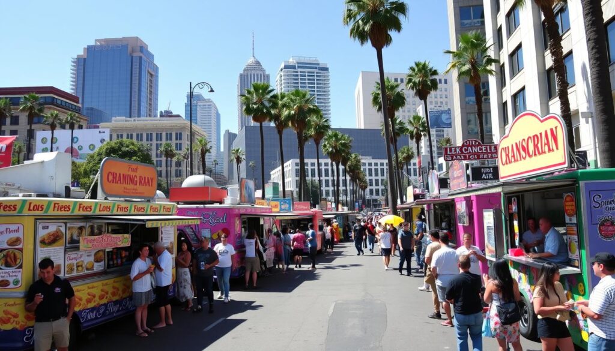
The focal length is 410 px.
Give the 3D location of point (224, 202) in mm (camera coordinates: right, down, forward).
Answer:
(-3059, 1001, 15273)

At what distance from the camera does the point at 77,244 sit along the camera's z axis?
299 inches

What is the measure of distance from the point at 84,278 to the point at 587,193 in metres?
8.36

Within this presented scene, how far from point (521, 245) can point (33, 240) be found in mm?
9225

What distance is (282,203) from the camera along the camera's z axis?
3089 centimetres

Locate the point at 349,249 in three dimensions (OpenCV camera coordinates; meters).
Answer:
(2.90, 5.13, 28.62)

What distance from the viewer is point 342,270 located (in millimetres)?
16781

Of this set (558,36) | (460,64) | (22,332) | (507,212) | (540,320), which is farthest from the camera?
(460,64)

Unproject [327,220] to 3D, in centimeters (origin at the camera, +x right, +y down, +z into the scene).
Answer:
(170, 380, 3481)

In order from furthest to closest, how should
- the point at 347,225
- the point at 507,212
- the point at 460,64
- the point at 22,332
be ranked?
the point at 347,225 > the point at 460,64 > the point at 507,212 > the point at 22,332

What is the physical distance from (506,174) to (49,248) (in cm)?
891

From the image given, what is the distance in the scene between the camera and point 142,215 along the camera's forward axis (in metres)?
9.43

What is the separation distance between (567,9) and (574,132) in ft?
18.6

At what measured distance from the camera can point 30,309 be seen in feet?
19.2

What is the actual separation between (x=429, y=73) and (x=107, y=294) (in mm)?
29664

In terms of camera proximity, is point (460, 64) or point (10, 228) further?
point (460, 64)

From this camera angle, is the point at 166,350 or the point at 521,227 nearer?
the point at 166,350

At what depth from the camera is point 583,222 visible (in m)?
5.64

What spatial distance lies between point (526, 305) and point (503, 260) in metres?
2.27

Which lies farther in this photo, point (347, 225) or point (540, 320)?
point (347, 225)

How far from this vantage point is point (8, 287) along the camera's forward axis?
6164 millimetres

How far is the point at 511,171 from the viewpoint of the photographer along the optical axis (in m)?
8.65

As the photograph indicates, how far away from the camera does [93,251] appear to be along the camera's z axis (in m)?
8.05
